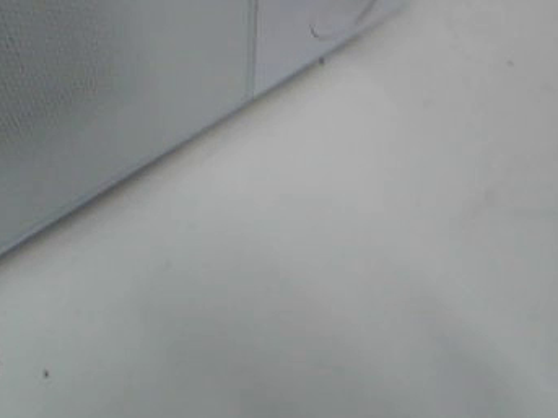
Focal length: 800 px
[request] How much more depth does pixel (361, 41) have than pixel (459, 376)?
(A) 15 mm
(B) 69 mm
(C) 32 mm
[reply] B
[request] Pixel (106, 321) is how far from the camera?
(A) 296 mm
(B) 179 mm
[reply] A
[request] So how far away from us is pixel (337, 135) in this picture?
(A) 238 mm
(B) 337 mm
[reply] B
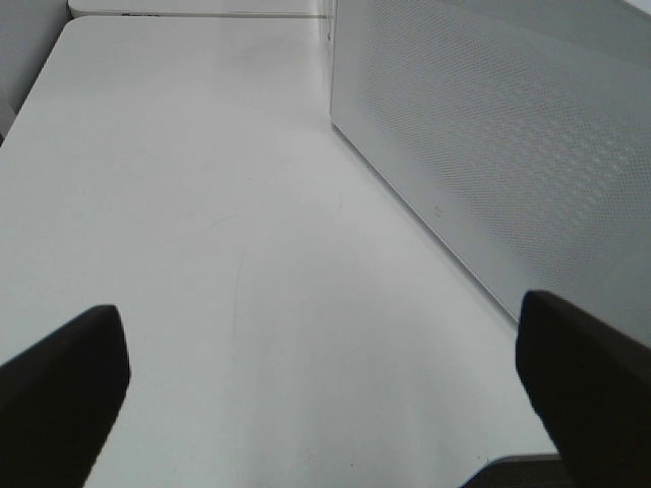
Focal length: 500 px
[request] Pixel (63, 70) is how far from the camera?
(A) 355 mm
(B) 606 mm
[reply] B
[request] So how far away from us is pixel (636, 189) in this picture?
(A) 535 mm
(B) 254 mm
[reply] B
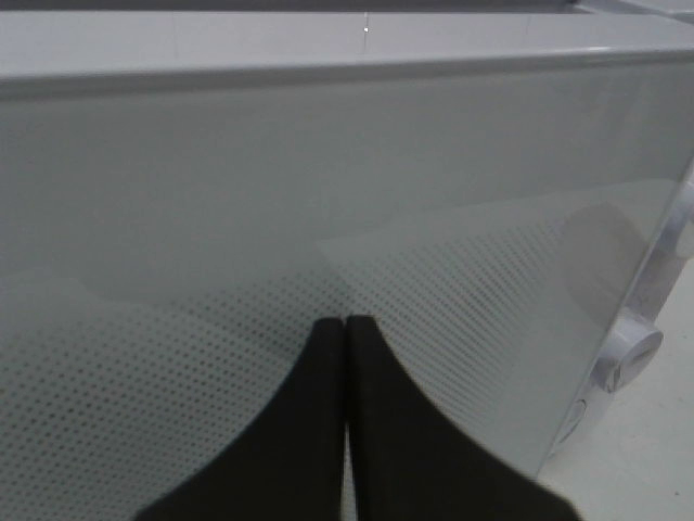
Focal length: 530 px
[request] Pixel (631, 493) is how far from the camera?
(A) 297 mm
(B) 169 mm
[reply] A
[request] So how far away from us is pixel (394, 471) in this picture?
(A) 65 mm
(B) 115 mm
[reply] A
